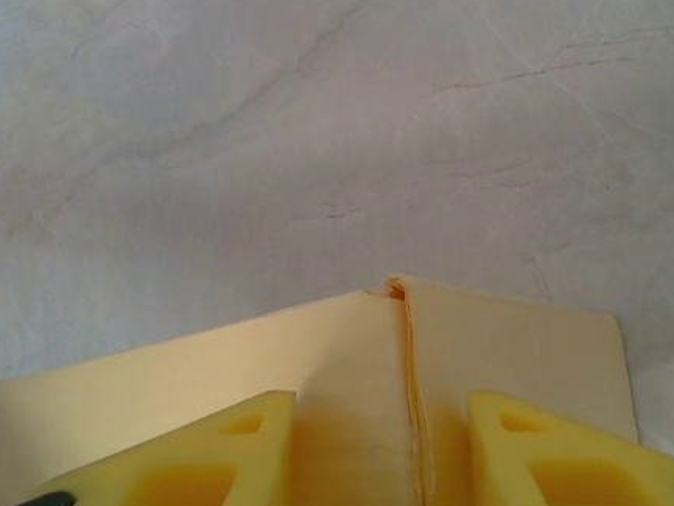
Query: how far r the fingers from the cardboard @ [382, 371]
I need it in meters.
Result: 0.012 meters
